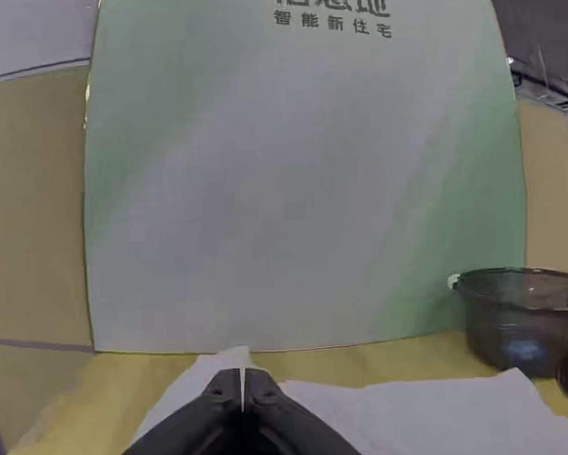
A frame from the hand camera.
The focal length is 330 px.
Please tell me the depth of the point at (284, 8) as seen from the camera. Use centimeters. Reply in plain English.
From the lens, the point at (284, 8) is about 66.2 centimeters away.
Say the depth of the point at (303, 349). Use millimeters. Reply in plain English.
The estimated depth of the point at (303, 349) from the camera is 690 millimeters.
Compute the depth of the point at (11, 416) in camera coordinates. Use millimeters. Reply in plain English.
The range from the camera to the point at (11, 416) is 559 millimeters.
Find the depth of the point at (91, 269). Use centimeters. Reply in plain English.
Looking through the camera, the point at (91, 269) is about 60.0 centimeters away.
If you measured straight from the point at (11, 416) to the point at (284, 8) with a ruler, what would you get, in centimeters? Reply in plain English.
The distance from the point at (11, 416) to the point at (284, 8) is 125.0 centimeters.
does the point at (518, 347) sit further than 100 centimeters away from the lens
no
